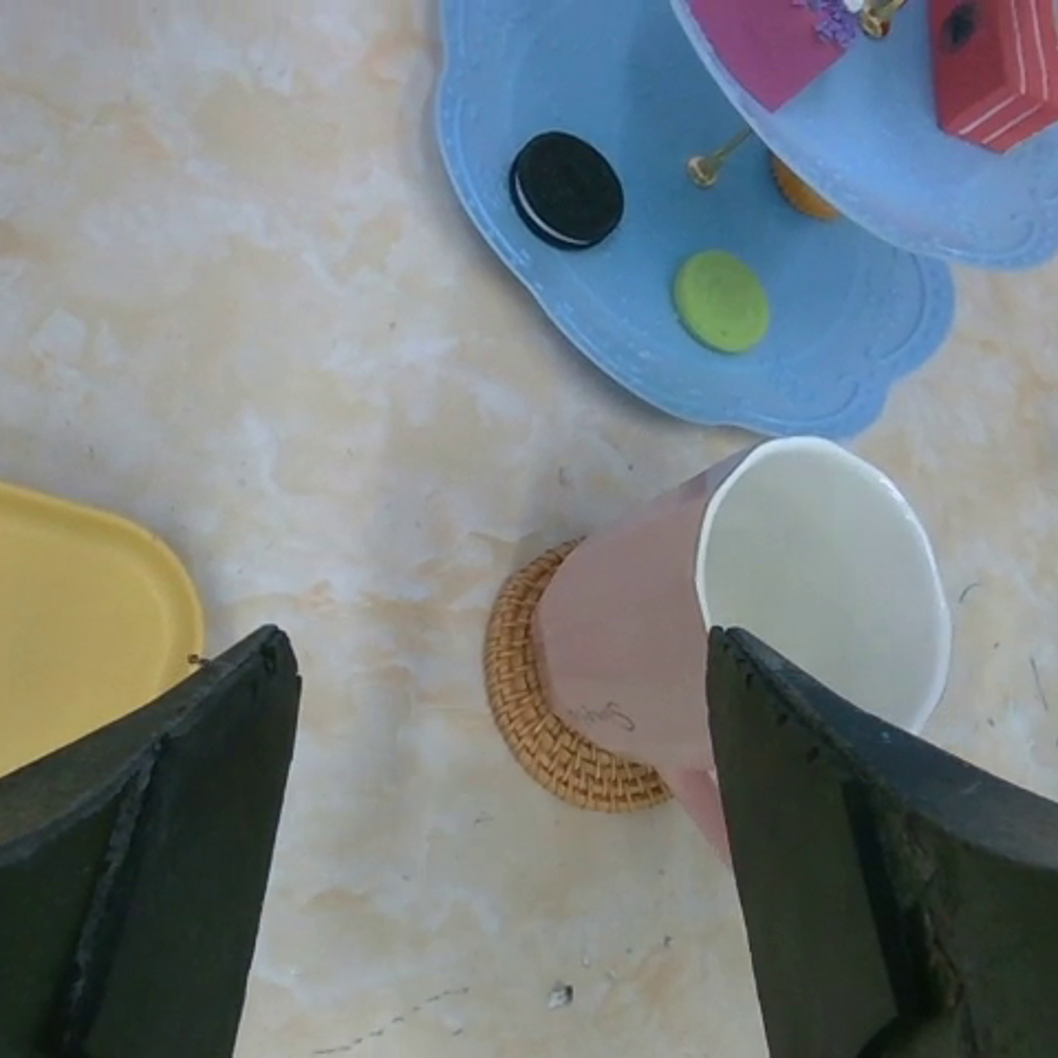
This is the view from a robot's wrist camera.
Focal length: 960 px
Q: Measure the width of the black sandwich cookie at 565,186 from the image. (in metres) Digits only.
A: 0.045
Q: Work out how far the pink cup at 779,549 is from the camera's viewpoint. (in metres) Digits only.
A: 0.277
